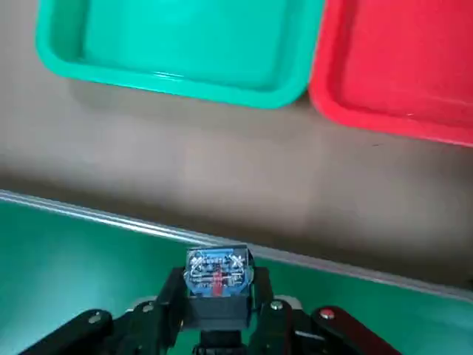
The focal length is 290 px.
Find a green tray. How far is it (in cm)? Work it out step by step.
Location: (242, 52)
Opposite edges: (38, 53), (312, 53)
Size in the image = 312 − 38 = 274 px
Actual size ≈ 25.8 cm
Distance from the camera = focal length × actual size / size in the image = 290 × 25.8 / 274 = 27.3 cm
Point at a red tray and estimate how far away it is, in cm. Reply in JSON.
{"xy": [393, 70], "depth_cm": 25.9}
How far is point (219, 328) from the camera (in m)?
0.130
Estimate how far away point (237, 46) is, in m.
0.277
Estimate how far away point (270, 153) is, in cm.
27.7
